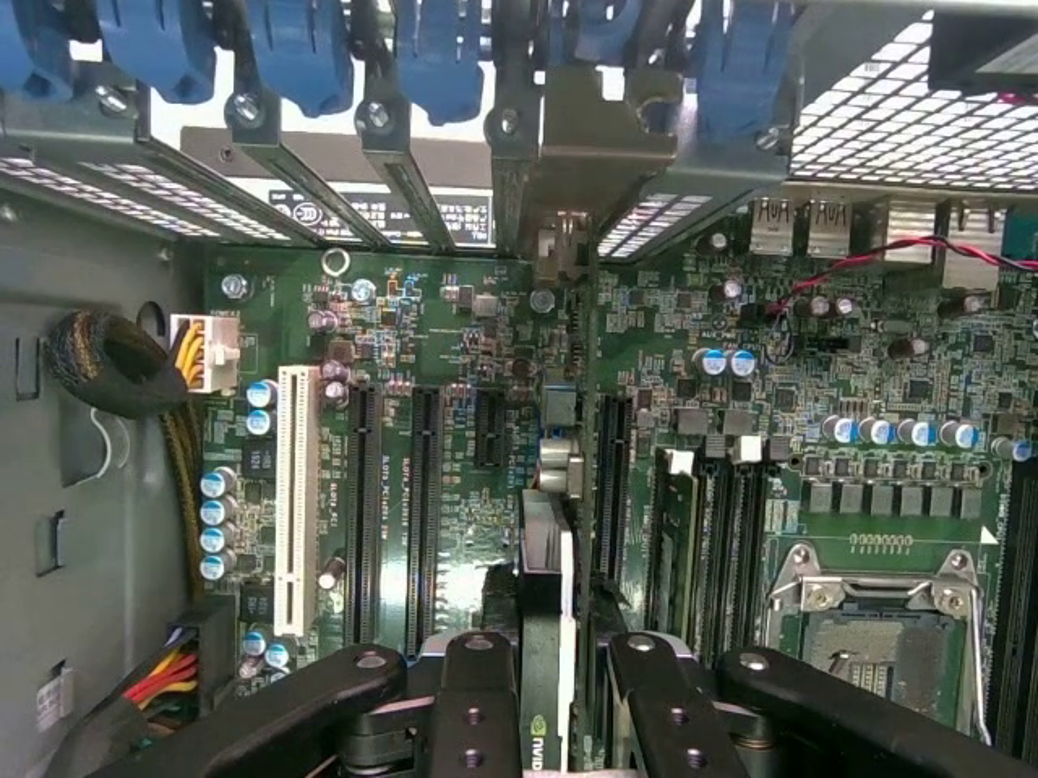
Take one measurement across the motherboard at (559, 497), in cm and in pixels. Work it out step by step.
Real size ≈ 27.4 cm
Opposite edges: (203, 519), (1017, 469)
Size in pixels = √((1017 − 203)² + (519 − 469)²) = 816 px
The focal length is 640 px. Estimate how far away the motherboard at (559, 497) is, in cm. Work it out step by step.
Distance from the camera = focal length × real size / size in pixels = 640 × 27.4 / 816 = 21.5 cm
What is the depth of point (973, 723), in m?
0.222
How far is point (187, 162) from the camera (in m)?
0.114
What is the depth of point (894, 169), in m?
0.160
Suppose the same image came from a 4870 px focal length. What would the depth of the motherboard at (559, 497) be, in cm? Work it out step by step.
Distance from the camera = focal length × real size / size in pixels = 4870 × 27.4 / 816 = 163.5 cm
